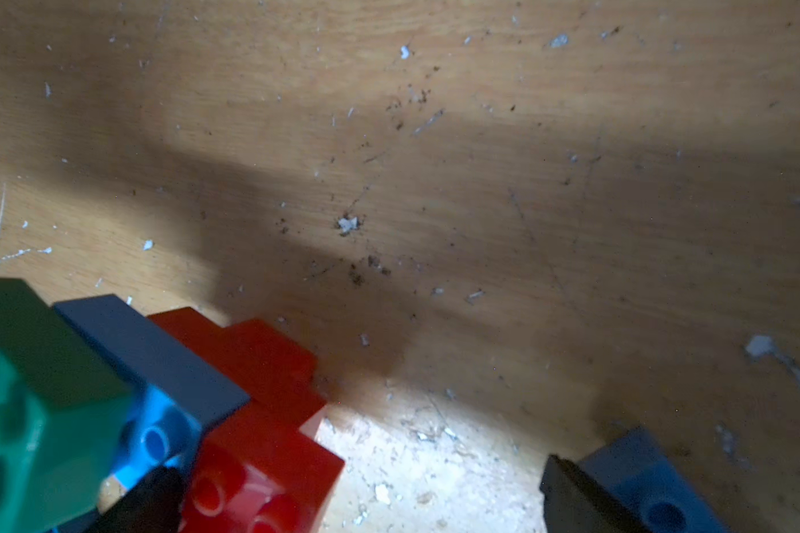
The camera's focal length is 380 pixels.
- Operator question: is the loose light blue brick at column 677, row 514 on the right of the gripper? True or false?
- True
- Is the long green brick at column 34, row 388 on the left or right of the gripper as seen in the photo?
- The answer is left.
